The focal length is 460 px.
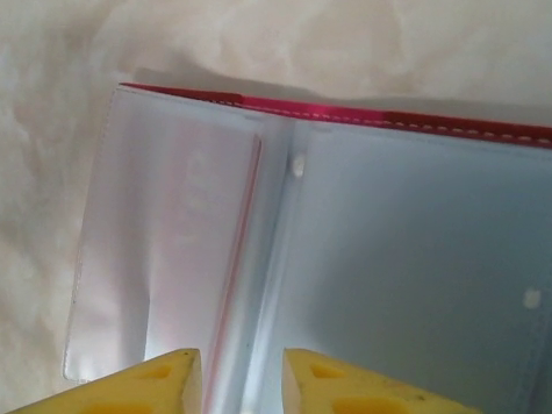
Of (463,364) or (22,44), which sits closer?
(463,364)

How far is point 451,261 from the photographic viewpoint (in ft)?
0.304

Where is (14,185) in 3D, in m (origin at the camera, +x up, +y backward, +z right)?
(0.011, -0.230, -0.138)

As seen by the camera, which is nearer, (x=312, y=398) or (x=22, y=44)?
(x=312, y=398)

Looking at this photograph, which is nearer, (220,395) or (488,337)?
(488,337)

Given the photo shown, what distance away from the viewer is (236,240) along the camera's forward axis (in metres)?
0.121

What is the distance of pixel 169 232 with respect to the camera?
13.6cm

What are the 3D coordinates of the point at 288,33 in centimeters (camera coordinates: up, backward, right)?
(4.8, -12.5, 0.3)

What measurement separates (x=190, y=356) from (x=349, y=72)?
7.6 centimetres

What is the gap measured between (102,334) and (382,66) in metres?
0.125

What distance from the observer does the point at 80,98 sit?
191 millimetres

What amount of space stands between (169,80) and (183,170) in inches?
1.61

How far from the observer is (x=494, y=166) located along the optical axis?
0.088m

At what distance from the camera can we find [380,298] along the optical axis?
0.331 feet

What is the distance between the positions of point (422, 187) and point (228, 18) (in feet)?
0.270

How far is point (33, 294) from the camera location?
21.5 centimetres

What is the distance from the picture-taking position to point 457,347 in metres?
0.092
